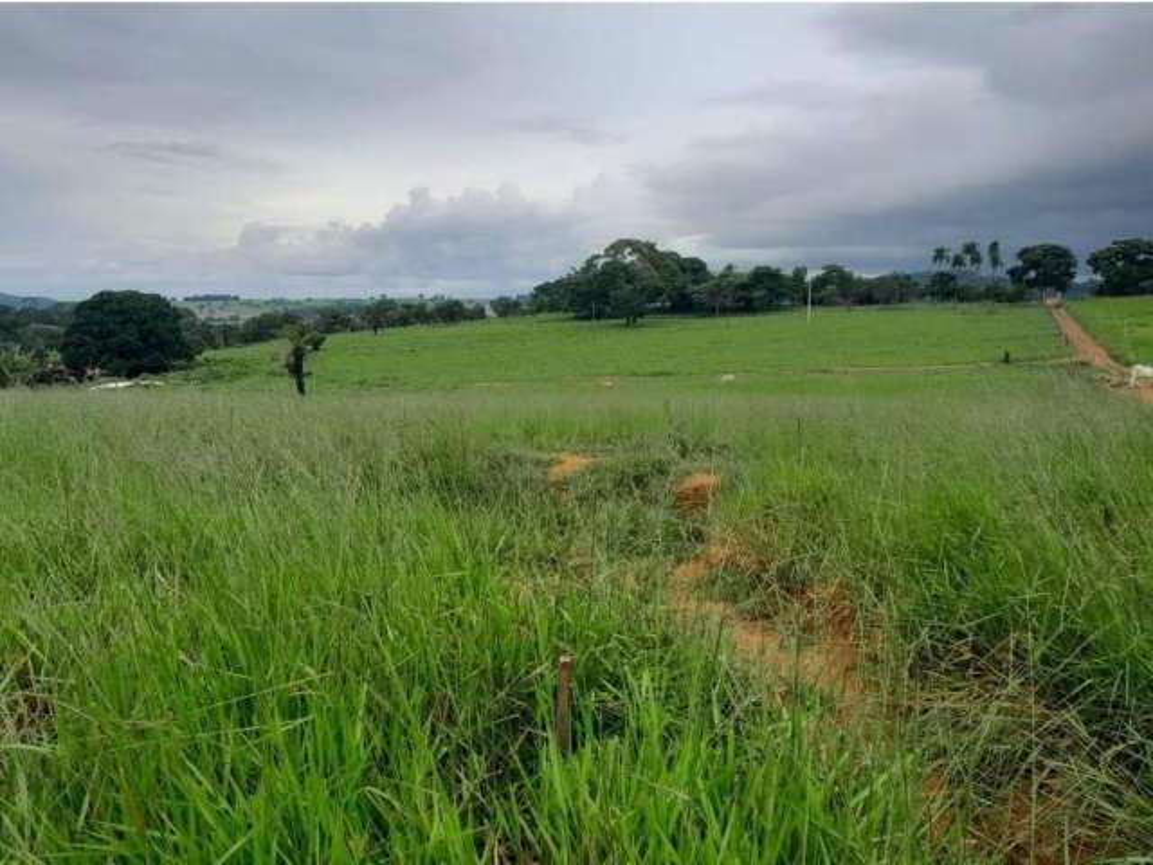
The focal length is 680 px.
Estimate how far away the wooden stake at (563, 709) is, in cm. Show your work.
Endpoints: (564, 653), (562, 751)
Actual size ≈ 21.7 cm
Size in the image = sqrt((564 - 562)^2 + (751 - 653)^2) = 98 px
Depth = focal length * actual size / size in the image = 680 * 21.7 / 98 = 150.6 cm
